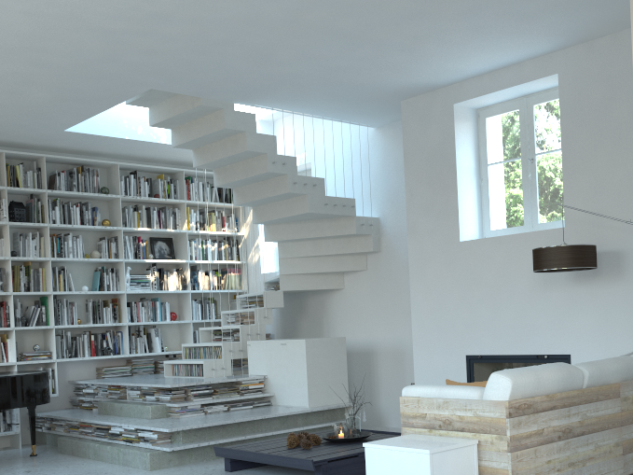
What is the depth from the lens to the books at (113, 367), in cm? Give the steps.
Edges: (96, 367), (131, 368)
Real size parallel to the image plane: about 40.1 cm
Size in pixels = sqrt((131 - 96)^2 + (368 - 367)^2) = 35 px
Focal length: about 830 px
Depth = focal length * real size / size in pixels = 830 * 40.1 / 35 = 950.9 cm
